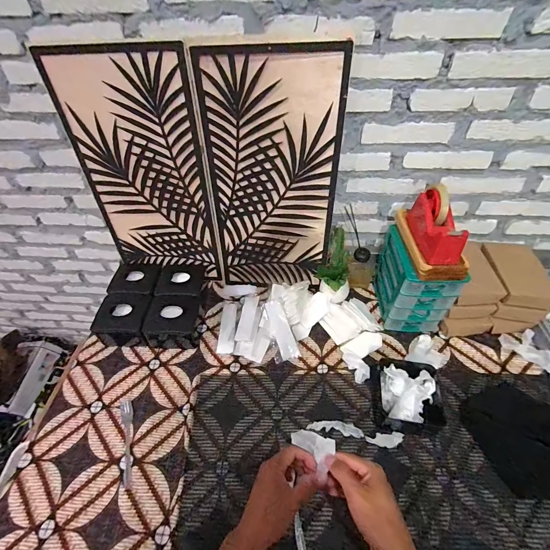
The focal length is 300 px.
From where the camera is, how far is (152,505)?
56.6 centimetres

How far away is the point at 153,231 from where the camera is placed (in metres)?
0.838

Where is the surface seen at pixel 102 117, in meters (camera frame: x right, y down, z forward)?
(-0.372, -0.340, 0.634)

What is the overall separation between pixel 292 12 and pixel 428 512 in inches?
35.80

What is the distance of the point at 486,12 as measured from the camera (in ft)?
1.700

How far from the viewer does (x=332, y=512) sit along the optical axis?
1.803 ft

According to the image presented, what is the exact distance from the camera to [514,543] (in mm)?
523

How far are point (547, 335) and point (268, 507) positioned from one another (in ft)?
2.489

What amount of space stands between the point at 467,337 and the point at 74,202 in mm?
1146

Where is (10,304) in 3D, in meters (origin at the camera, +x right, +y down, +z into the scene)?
(-1.166, 0.130, 1.296)

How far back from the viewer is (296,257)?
2.807 ft

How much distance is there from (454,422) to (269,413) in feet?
1.261

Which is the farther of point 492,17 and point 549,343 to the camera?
point 549,343

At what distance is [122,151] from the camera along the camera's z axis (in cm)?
68.5

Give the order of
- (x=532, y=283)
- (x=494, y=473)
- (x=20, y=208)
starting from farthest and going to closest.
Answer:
(x=20, y=208)
(x=532, y=283)
(x=494, y=473)

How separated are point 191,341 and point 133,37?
26.45 inches

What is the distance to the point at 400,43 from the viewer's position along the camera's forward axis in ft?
1.798

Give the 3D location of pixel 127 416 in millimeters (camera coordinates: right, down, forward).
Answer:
(-329, 315, 671)

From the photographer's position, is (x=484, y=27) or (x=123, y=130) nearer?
(x=484, y=27)

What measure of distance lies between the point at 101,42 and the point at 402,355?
929 mm

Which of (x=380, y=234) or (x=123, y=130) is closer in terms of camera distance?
(x=123, y=130)

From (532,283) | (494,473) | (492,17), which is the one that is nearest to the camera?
(492,17)

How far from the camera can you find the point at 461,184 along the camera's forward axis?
0.746m
